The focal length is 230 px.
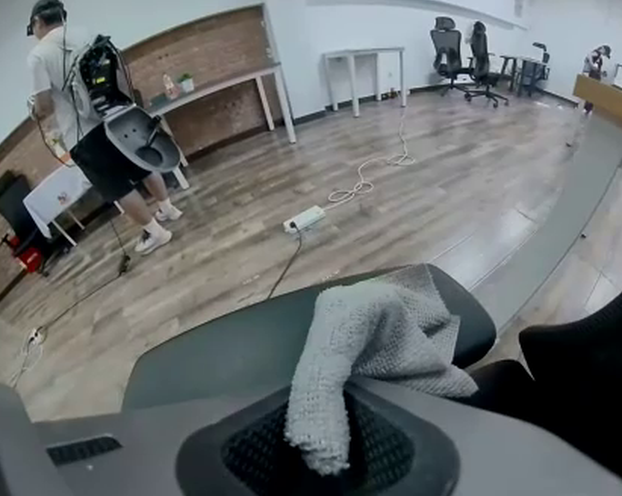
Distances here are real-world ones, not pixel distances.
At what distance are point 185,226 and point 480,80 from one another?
3.808 metres

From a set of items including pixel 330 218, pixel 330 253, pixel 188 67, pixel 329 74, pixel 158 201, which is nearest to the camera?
pixel 330 253

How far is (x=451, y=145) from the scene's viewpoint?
154.0cm

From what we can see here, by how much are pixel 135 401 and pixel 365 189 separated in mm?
1352

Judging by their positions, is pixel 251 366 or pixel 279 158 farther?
pixel 279 158

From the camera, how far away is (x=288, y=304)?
0.465 feet

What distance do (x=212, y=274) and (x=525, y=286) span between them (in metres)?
1.382

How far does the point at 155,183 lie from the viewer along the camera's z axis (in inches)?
55.08

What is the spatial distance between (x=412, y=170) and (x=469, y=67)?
2.708 m

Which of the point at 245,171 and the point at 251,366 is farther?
the point at 245,171

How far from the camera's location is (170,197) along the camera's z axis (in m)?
1.885

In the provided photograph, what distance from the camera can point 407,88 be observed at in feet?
9.290

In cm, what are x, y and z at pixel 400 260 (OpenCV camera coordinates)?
(36.8, 5.1, 89.9)

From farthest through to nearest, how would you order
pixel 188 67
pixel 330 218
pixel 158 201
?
pixel 188 67 → pixel 158 201 → pixel 330 218

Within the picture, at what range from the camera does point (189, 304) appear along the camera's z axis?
983 millimetres

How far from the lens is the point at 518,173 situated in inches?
45.79

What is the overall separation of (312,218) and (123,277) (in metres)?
1.268

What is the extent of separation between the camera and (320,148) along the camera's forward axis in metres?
1.863

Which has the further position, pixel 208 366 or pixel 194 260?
pixel 194 260

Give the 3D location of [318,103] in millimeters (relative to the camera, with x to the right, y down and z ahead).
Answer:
(67, -1701, 2467)

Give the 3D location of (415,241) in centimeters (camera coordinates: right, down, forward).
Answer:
(46.2, -3.4, 95.5)

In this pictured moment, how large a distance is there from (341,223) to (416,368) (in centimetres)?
106.4

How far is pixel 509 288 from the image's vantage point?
68.2cm
